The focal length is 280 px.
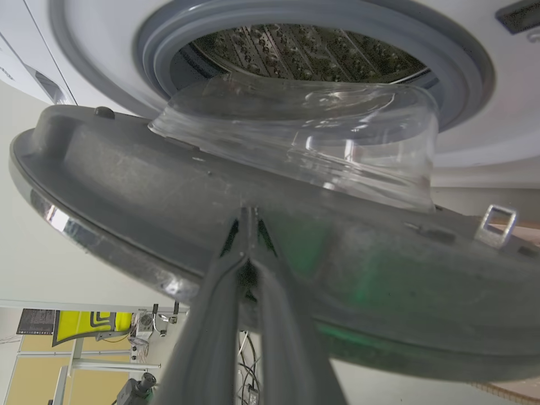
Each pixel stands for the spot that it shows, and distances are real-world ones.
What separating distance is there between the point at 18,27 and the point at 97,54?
0.067 m

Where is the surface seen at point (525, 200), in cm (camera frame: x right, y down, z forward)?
(40.6, -0.3, 46.7)

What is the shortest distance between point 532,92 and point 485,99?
31mm

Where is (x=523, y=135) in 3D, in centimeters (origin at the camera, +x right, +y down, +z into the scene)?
(25.7, -6.8, 29.7)

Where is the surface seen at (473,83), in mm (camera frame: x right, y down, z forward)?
(161, -95, 230)

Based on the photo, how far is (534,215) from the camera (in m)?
0.451

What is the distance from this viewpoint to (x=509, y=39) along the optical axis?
177 millimetres

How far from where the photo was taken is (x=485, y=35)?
0.586ft

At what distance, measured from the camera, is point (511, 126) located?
0.287 m

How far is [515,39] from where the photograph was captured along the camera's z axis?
0.580 ft

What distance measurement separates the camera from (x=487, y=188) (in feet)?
1.657

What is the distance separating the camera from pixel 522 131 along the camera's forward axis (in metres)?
0.290

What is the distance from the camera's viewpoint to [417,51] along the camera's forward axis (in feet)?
0.659

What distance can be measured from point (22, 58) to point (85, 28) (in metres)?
0.121

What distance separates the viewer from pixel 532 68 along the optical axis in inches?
7.97
